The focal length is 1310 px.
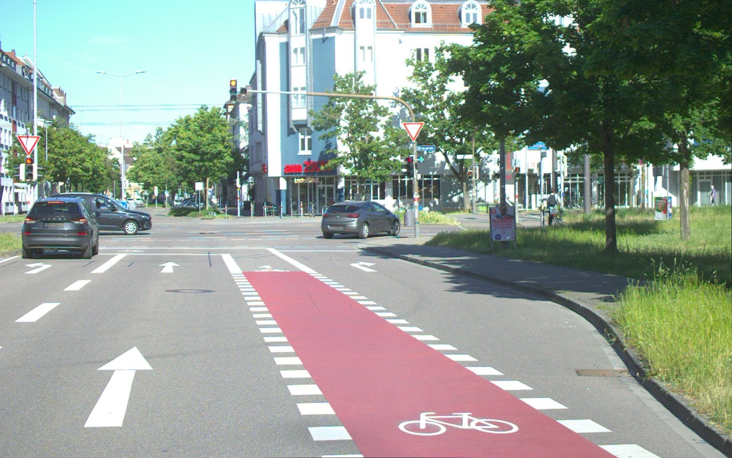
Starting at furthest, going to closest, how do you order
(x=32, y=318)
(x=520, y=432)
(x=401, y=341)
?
(x=32, y=318), (x=401, y=341), (x=520, y=432)

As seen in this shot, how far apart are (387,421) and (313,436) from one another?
770mm

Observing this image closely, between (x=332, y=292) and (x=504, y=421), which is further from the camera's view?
(x=332, y=292)

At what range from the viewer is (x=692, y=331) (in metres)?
11.0

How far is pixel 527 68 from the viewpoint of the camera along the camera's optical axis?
28.9 m

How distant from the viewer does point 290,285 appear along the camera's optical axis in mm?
24859

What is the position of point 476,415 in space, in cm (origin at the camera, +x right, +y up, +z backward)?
(84, -141, -971)

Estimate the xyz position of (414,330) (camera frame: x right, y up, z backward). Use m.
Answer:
(0.64, -1.32, -16.29)

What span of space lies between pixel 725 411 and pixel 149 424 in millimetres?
4021

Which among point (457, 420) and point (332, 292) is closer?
point (457, 420)

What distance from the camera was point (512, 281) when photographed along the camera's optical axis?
24626 mm

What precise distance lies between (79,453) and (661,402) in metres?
4.76

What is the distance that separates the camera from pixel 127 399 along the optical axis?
1053 cm

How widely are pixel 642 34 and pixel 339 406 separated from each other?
36.7 ft

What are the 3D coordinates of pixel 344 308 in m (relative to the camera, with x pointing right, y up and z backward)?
(-0.29, -1.24, -19.41)

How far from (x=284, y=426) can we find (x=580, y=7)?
1968cm

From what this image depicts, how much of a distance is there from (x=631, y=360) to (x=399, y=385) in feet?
9.96

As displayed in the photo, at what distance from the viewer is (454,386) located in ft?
37.1

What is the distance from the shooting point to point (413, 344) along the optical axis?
14694 mm

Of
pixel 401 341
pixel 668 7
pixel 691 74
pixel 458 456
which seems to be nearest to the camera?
pixel 458 456

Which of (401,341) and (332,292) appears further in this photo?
(332,292)

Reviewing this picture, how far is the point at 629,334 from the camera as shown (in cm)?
1451

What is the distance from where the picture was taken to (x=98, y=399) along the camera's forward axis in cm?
1047
